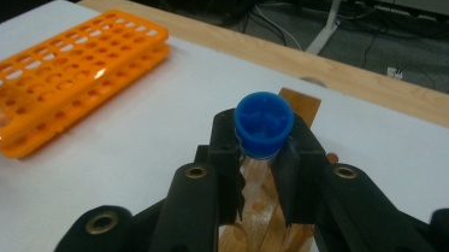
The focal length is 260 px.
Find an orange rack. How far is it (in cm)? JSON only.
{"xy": [48, 85], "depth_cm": 29.1}
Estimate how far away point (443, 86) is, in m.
1.305
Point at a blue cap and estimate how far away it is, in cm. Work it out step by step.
Pixel: (264, 115)
Opposite edges: (264, 92), (264, 158)
Size in the image = 158 - 92 = 66 px
Actual size ~ 2.1 cm
Depth = focal length * actual size / size in the image = 260 * 2.1 / 66 = 8.3 cm
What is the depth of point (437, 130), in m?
0.304
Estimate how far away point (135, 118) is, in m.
0.320
